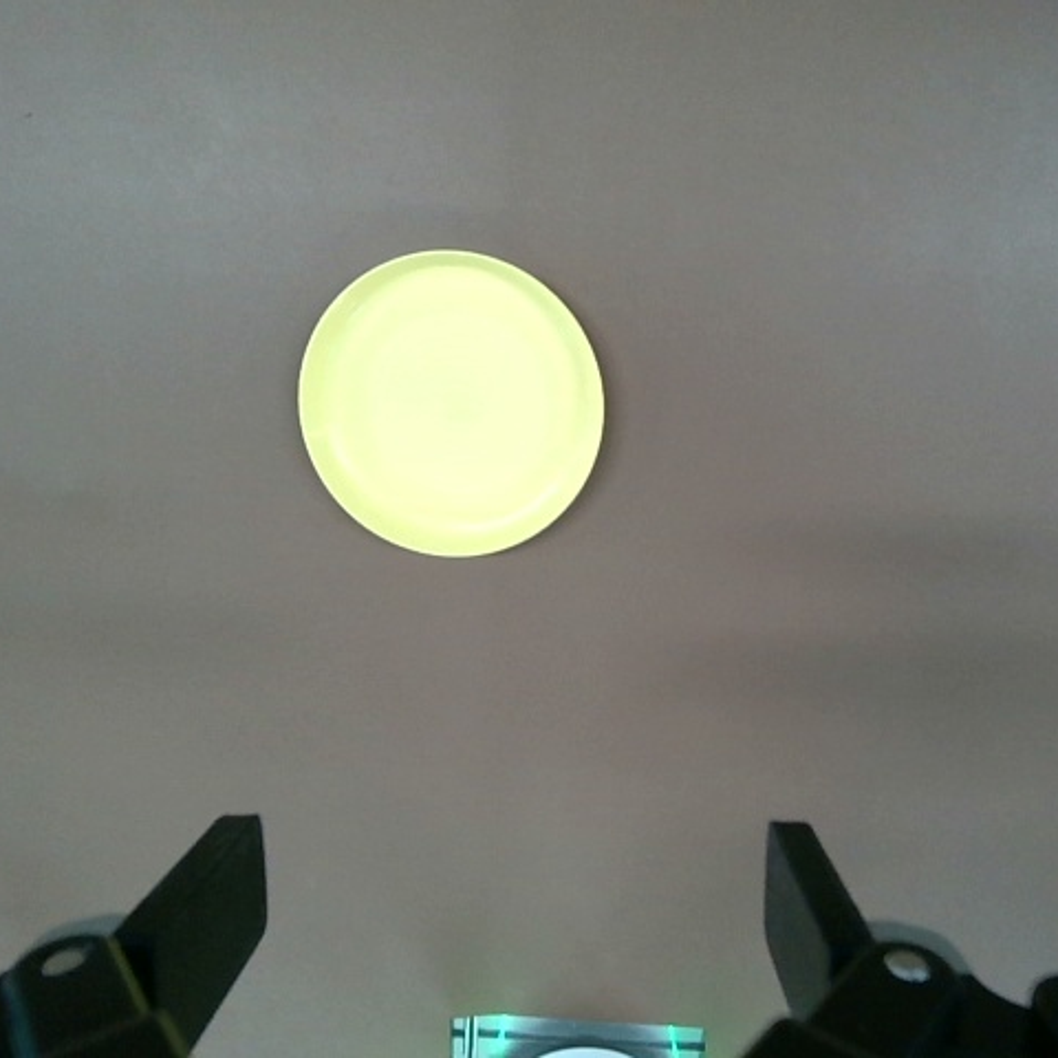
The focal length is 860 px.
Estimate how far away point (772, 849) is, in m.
0.14
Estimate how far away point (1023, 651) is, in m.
0.56
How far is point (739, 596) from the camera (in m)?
0.56
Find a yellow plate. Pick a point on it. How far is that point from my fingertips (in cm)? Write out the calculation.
Where the fingertips would meet: pixel (524, 843), depth: about 16.4 cm
Yellow plate: pixel (450, 402), depth: about 53.1 cm
Forward = object depth - fingertip depth = 53.1 - 16.4 = 36.7 cm
Right of the fingertips: about -7.0 cm
Down from the fingertips: about -14.1 cm
Straight-line distance = sqrt(forward^2 + right^2 + down^2) = sqrt(36.7^2 + (-7.0)^2 + (-14.1)^2) = 39.9 cm
